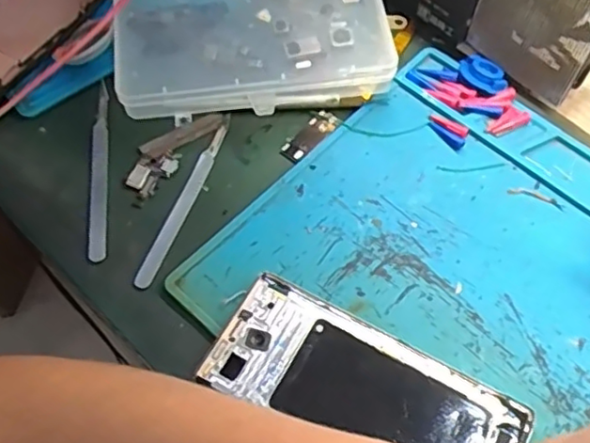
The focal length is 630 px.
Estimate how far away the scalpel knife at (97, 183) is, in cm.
38.8
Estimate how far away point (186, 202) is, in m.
0.375
